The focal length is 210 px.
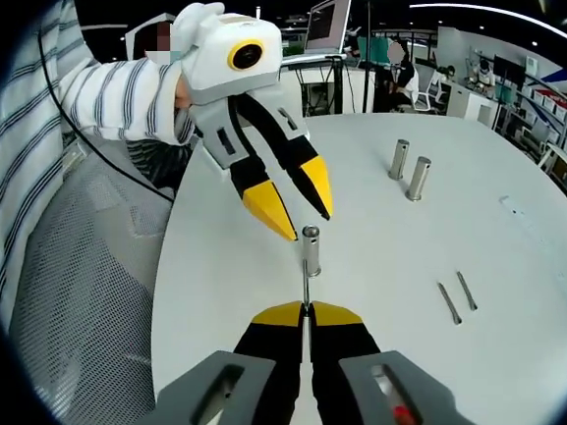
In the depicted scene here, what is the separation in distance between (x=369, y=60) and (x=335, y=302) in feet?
6.311

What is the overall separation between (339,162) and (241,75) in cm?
25.6

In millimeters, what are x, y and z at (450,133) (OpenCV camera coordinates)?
(498, -238, 441)

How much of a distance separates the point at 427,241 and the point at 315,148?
27.1 cm

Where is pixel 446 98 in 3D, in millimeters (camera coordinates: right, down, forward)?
(2609, -1865, 2198)

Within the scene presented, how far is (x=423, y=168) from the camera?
223 millimetres

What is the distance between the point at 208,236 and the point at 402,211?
256 millimetres

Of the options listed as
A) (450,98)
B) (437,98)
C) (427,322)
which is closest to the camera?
(427,322)

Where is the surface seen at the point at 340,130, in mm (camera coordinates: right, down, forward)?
(134, -197, 455)

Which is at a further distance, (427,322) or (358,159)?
(358,159)

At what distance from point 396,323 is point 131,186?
1.253 ft

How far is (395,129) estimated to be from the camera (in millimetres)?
453

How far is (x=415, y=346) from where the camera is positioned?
4.99 inches

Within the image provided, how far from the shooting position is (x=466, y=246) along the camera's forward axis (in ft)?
0.613

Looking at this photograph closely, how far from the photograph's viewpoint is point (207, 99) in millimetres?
136

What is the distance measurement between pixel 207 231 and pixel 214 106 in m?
0.164

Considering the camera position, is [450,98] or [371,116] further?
[450,98]

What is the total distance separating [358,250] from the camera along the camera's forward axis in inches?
8.41

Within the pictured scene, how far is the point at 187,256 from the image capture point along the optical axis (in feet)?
0.760

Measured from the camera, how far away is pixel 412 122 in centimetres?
49.8

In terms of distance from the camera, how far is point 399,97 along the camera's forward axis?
177.3 centimetres

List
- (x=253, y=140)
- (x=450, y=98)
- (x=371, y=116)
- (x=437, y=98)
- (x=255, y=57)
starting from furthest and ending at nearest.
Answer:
(x=437, y=98) → (x=450, y=98) → (x=371, y=116) → (x=253, y=140) → (x=255, y=57)

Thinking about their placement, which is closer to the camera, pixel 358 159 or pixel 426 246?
pixel 426 246
